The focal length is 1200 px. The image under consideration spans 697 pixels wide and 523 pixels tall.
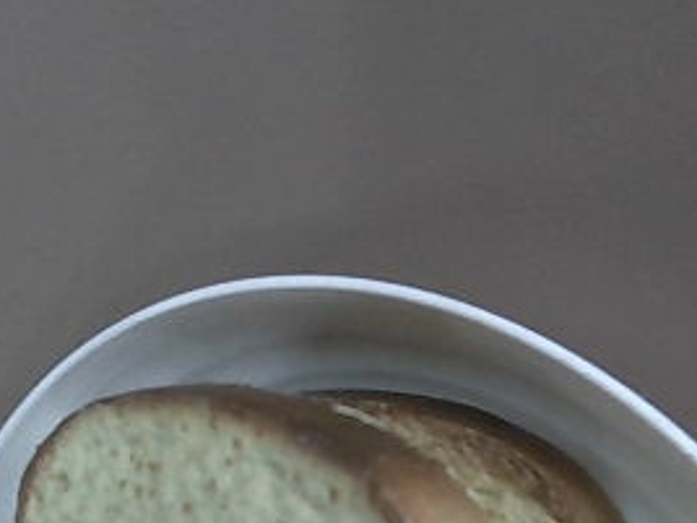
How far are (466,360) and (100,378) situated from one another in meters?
0.076

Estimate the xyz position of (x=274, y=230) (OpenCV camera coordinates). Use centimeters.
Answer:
(-1.5, -0.6, 23.8)

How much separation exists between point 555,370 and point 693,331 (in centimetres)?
2.5

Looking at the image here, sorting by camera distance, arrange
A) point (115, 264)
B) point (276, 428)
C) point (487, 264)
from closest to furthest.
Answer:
1. point (276, 428)
2. point (487, 264)
3. point (115, 264)

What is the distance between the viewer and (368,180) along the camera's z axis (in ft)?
0.746

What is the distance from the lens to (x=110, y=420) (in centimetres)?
17.2

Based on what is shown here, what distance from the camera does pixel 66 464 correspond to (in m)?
0.178

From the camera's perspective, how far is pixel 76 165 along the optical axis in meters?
0.264

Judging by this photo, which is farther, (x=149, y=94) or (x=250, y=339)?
(x=149, y=94)

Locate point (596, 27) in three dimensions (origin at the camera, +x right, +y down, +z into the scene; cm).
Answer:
(4.1, -3.9, 20.5)

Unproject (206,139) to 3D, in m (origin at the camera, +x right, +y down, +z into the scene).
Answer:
(-0.029, -0.025, 0.246)

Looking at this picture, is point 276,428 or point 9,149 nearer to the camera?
point 276,428

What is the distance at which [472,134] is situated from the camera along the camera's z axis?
217 mm

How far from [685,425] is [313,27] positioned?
0.101 metres

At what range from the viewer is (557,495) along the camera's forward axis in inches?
7.49

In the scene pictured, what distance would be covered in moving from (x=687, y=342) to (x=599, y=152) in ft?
0.115

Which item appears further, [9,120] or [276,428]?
[9,120]

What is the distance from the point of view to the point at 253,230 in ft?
0.789

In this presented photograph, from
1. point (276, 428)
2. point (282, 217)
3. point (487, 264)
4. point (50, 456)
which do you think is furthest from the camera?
point (282, 217)

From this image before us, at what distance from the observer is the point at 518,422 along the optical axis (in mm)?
199

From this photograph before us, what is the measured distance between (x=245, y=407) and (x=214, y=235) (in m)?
0.089

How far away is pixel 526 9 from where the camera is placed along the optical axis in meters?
0.211

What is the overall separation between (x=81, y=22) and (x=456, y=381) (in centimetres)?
11.9
